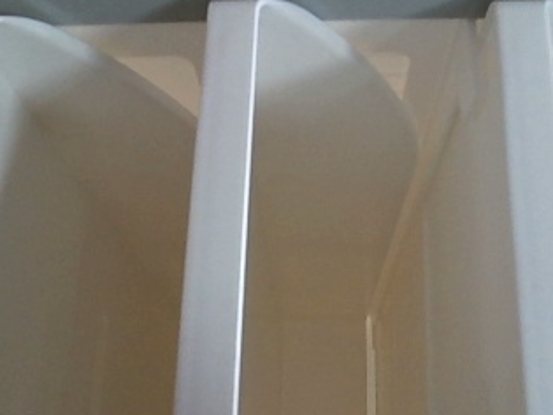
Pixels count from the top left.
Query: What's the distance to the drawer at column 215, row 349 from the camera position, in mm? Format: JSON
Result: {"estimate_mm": 135}
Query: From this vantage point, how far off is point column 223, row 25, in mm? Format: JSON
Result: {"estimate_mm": 165}
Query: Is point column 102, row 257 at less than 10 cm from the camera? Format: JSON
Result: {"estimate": false}
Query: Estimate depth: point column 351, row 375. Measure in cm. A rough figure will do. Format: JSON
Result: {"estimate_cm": 43}
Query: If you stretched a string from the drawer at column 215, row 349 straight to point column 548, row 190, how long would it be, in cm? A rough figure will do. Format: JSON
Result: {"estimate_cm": 8}
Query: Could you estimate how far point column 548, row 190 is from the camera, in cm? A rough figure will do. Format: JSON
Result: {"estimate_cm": 15}
